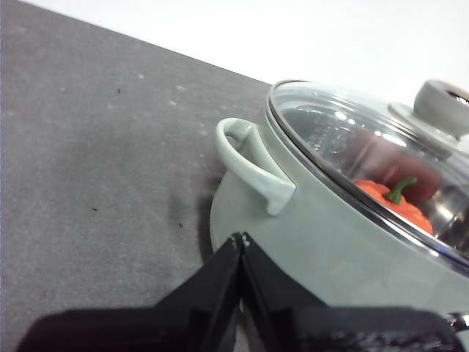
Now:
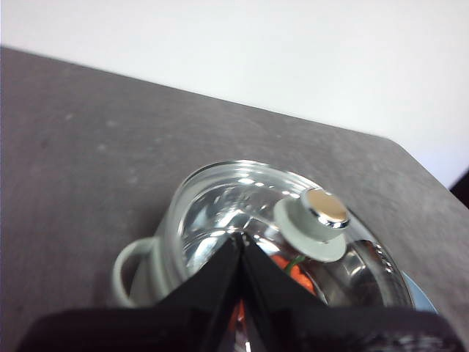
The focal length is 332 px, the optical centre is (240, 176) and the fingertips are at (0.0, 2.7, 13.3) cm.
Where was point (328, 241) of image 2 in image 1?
[460, 138]
